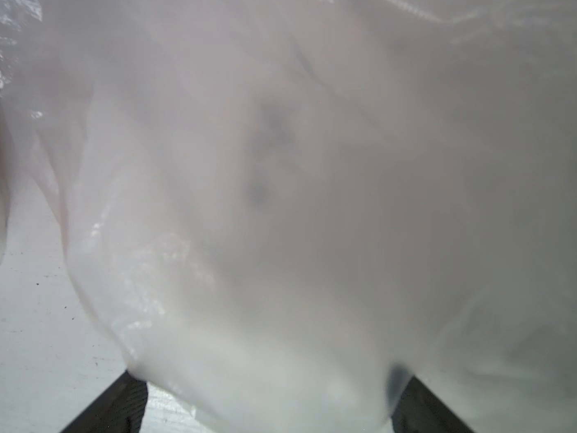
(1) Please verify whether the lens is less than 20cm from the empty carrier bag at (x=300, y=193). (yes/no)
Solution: Yes
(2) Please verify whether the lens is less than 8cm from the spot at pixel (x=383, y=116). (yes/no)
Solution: No
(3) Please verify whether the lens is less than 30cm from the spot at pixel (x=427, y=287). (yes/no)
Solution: Yes
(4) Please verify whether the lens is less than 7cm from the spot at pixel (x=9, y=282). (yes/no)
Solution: No
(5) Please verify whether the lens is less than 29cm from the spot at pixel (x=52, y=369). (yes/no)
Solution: Yes
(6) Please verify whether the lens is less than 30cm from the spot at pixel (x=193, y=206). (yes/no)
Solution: Yes
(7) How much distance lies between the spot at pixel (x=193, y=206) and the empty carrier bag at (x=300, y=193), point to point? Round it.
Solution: Looks like 5cm.
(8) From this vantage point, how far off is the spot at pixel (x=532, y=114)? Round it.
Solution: Approximately 11cm.
